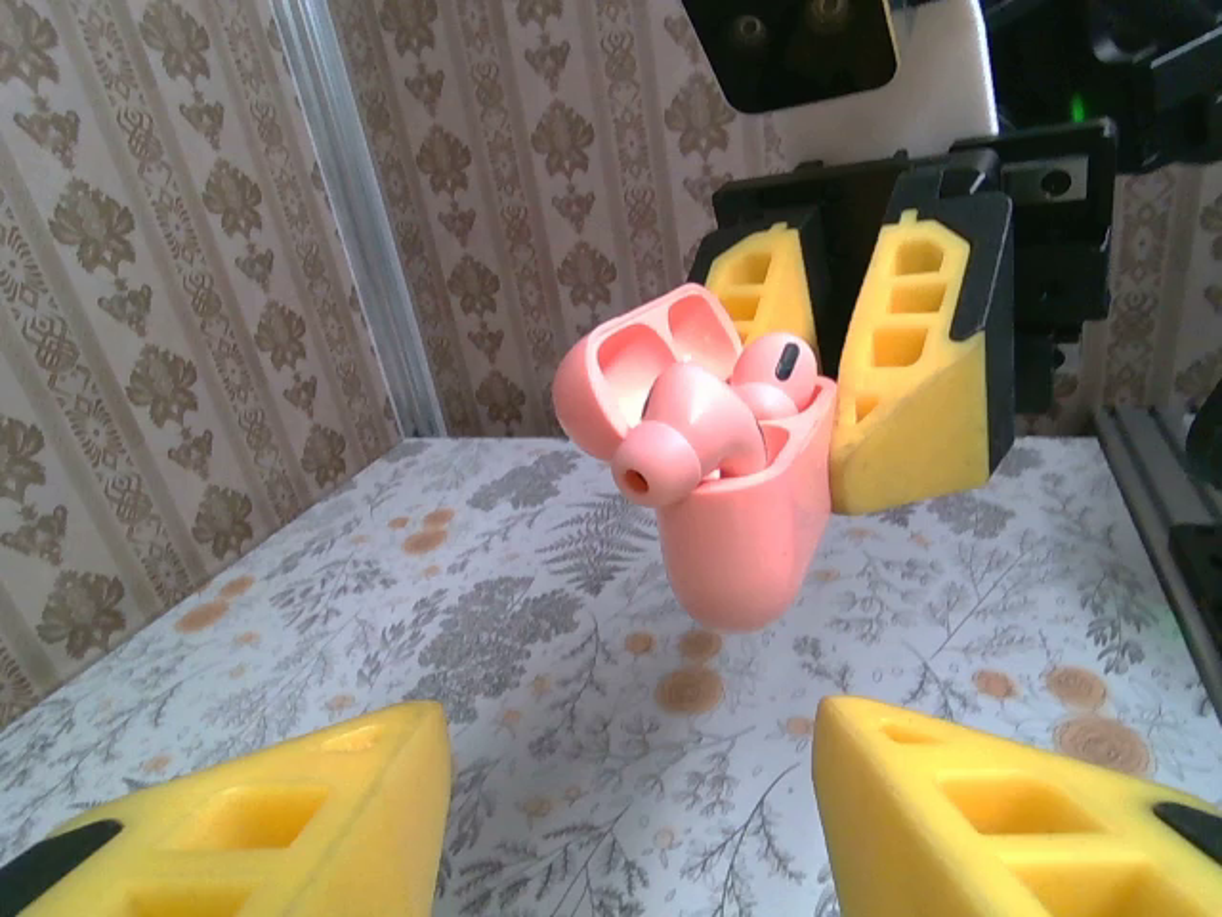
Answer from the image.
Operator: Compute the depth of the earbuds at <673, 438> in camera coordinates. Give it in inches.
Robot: about 3.9 inches
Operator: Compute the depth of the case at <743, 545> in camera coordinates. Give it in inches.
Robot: about 4.2 inches
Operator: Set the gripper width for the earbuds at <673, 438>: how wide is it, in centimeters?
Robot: about 2.0 centimeters
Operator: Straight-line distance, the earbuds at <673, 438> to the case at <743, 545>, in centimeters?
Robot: about 2.1 centimeters
